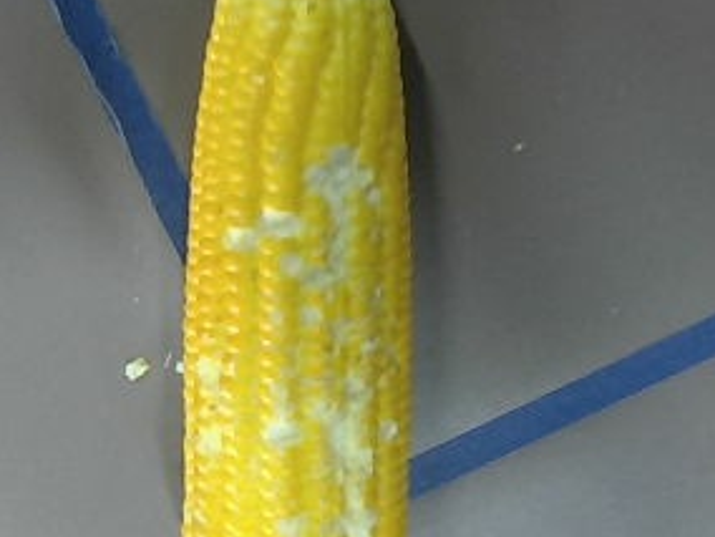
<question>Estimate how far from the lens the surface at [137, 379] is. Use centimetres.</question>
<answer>28.7 cm</answer>
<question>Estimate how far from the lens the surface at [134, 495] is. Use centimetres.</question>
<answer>29.4 cm</answer>
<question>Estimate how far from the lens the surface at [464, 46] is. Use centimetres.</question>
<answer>27.4 cm</answer>
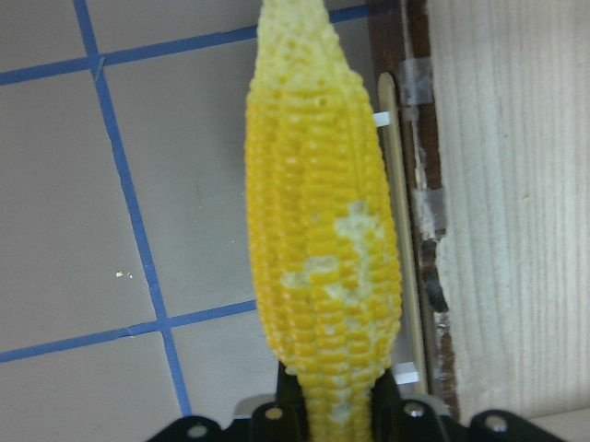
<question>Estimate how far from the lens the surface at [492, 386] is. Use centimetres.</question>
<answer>31.8 cm</answer>
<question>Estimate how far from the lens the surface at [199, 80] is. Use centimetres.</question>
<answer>36.8 cm</answer>
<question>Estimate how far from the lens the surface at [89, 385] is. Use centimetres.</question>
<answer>41.2 cm</answer>
